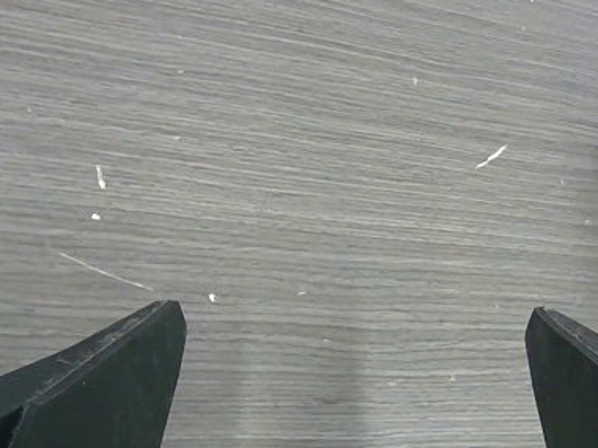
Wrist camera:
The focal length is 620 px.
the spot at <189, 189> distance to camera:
266 millimetres
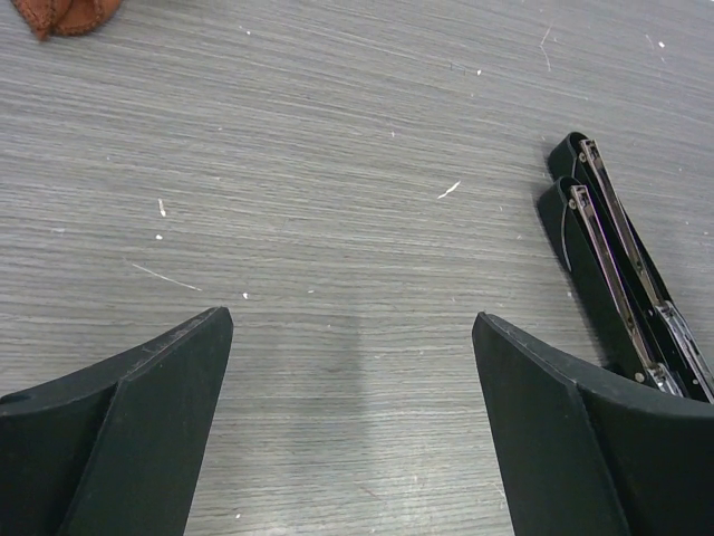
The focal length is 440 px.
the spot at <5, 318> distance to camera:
200 millimetres
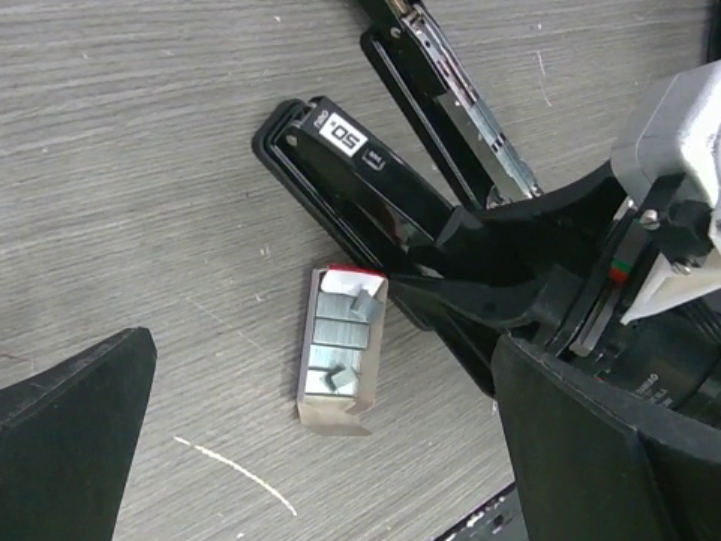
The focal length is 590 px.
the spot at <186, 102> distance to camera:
259 millimetres
